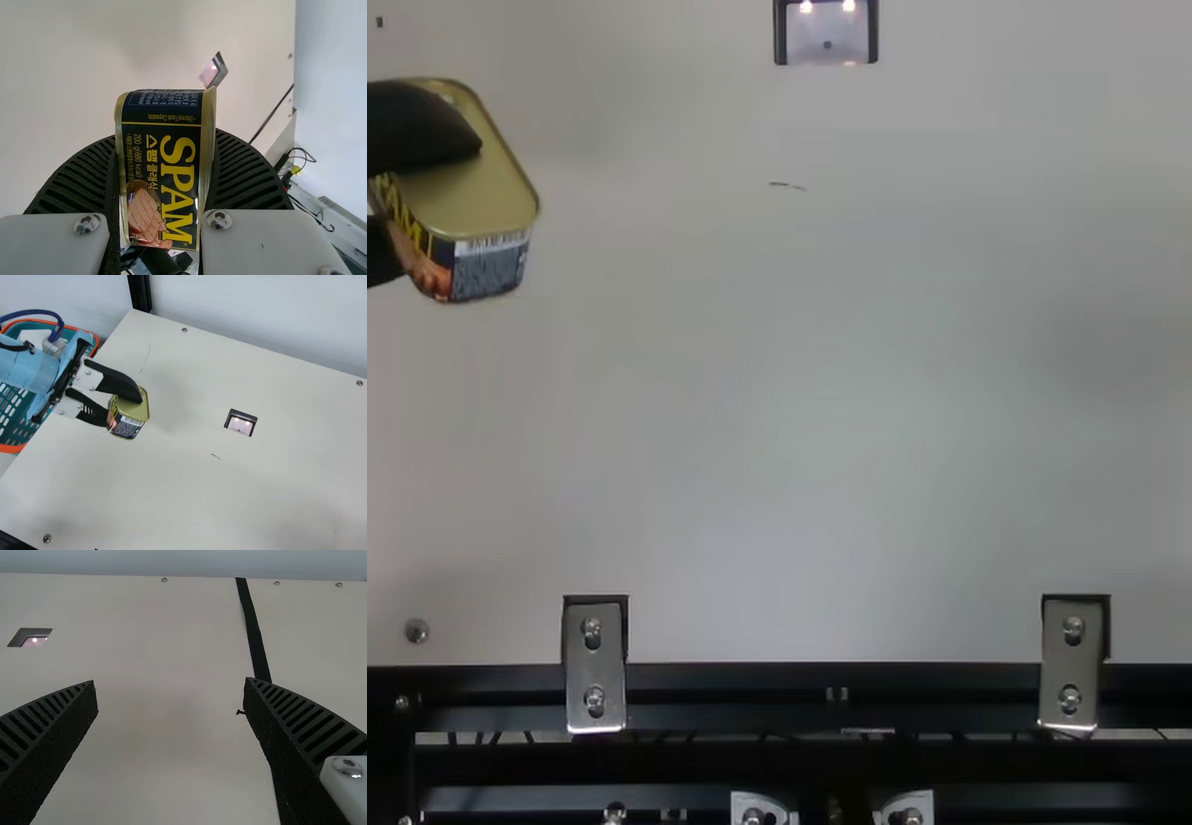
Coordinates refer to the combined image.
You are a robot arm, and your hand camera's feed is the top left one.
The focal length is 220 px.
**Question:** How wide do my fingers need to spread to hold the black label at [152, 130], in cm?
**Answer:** 3.6 cm

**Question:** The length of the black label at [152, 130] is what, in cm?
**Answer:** 8.4 cm

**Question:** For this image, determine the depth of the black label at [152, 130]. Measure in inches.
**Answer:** 4.1 in

